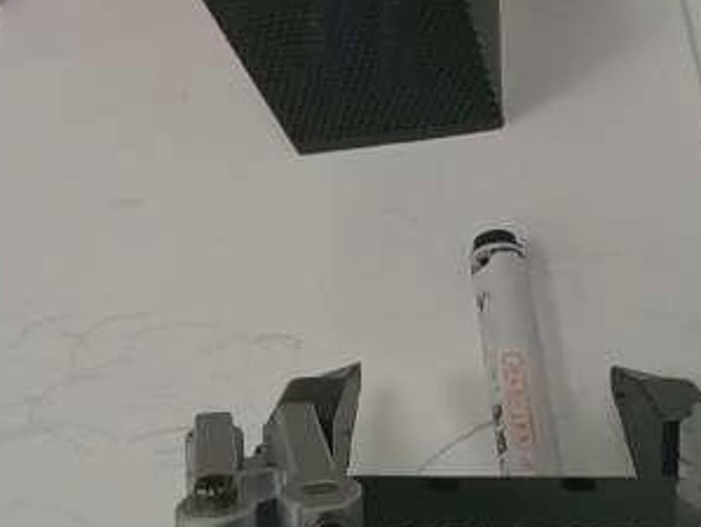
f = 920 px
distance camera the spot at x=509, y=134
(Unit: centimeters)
29.0

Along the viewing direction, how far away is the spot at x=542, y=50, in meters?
0.302

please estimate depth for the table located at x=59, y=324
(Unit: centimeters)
31.2

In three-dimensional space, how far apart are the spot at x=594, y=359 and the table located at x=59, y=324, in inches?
6.8

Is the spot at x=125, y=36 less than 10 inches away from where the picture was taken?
no

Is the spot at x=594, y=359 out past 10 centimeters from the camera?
yes

